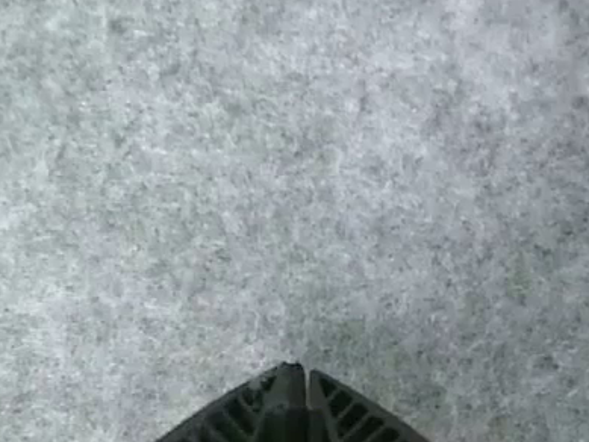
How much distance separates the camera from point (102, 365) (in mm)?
140

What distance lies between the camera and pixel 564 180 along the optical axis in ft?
0.455

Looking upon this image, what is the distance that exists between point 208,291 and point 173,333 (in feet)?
0.036

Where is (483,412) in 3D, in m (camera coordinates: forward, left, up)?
(0.132, -0.038, -0.038)

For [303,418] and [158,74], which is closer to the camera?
[303,418]

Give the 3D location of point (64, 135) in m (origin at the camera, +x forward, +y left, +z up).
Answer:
(0.149, 0.048, 0.018)

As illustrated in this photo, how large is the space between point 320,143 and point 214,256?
3.2cm

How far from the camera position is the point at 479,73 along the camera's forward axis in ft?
0.472

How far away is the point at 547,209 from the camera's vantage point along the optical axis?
0.138 m

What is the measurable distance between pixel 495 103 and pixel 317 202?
0.141 feet

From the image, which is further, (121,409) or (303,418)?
(121,409)

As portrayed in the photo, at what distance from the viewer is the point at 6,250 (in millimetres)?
146

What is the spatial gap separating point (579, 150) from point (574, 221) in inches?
0.59

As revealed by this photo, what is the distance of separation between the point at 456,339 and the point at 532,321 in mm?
16

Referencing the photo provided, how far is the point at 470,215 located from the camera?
0.456 feet

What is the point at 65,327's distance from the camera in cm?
14.2

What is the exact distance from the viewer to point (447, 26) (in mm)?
146

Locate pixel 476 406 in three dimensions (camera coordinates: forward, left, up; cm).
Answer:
(13.2, -3.6, -3.7)

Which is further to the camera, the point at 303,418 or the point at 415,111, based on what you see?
the point at 415,111

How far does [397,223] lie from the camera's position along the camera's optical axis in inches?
5.51

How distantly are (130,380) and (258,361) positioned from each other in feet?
0.085
